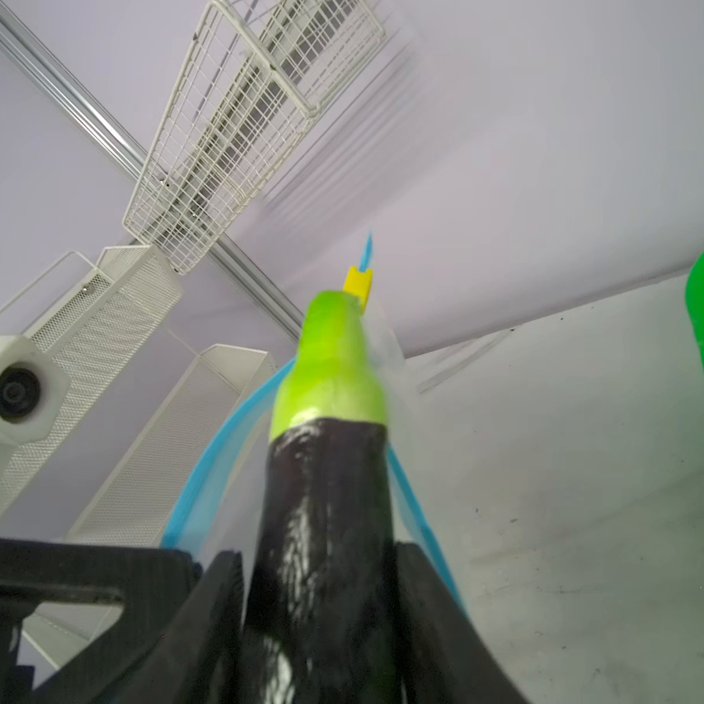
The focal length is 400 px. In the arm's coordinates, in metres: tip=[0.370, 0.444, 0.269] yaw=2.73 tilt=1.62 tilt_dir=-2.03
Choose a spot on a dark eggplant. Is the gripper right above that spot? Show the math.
Dark eggplant: at (325, 518)
Where the gripper would land: below the picture
Gap right in the picture: about 0.018 m
Gap up in the picture: about -0.009 m (measured parallel to the ground, though from here the point appears above the landing spot)
Picture right, in the arm's axes = (cos(yaw), sin(yaw)) = (cos(2.73), sin(2.73)) = (-0.916, 0.400)
Picture up, in the arm's axes = (-sin(yaw), cos(yaw)) = (-0.400, -0.916)
Move = gap right * picture right + gap up * picture up = 0.018 * (-0.916, 0.400) + (-0.009) * (-0.400, -0.916) = (-0.013, 0.015) m
Goal = tip + move = (0.370, 0.444) + (-0.013, 0.015) = (0.357, 0.459) m
Length of the move = sqrt((-0.013)^2 + 0.015^2) = 0.01985 m
Lined up (within 0.02 m)? 0.01985 < 0.02, so yes
